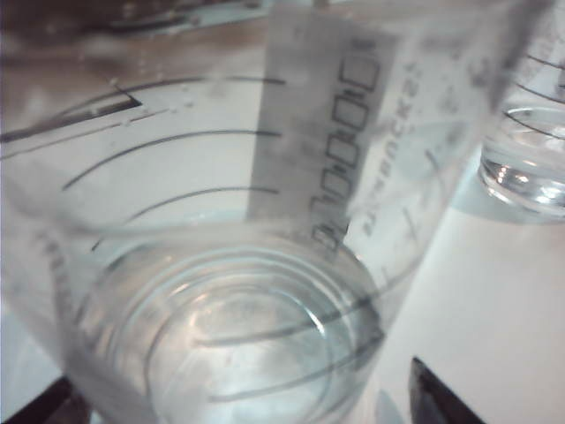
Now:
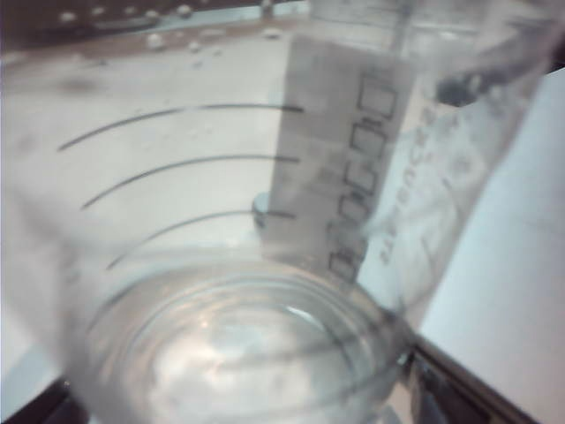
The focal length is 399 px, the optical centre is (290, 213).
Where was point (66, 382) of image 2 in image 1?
on the gripper
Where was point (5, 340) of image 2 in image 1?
out of view
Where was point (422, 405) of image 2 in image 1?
on the gripper
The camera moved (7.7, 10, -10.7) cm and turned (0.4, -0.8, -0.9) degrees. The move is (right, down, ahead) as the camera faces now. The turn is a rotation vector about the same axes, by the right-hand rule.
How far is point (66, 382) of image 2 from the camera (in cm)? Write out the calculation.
Match in image 1: it moves with the camera, so can't triangulate
Depth ≈ 8.4 cm
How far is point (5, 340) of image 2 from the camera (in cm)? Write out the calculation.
Match in image 1: out of view, so can't triangulate
Depth ≈ 12.9 cm
